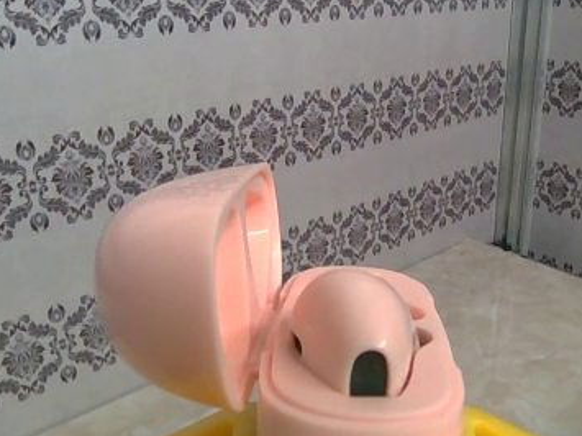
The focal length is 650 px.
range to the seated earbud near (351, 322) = 61 millimetres
